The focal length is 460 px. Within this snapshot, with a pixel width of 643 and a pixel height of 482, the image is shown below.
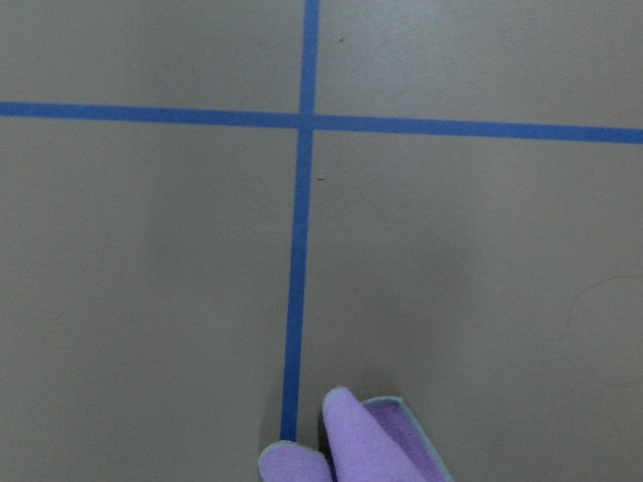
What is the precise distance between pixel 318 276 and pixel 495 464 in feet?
0.520

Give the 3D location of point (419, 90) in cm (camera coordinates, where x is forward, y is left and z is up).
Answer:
(30.4, -6.3, 9.7)

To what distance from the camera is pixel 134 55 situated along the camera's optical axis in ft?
1.006

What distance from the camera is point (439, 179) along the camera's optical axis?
299 mm

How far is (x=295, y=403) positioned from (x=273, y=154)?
159mm

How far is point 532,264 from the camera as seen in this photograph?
295mm

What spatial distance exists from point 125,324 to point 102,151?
113mm

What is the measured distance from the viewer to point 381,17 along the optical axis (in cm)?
30.8

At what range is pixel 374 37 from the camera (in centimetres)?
30.7

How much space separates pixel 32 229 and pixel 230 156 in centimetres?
13.5

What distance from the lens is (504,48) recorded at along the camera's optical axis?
30.6cm

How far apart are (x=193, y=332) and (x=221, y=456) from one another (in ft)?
0.255

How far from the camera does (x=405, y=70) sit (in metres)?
0.305

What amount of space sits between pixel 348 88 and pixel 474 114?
0.276ft

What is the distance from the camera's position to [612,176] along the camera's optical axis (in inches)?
11.76

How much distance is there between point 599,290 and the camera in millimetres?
293

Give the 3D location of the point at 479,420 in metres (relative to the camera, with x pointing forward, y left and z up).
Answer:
(0.288, -0.097, -0.112)

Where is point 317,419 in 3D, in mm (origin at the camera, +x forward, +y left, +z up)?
(288, 3, -112)
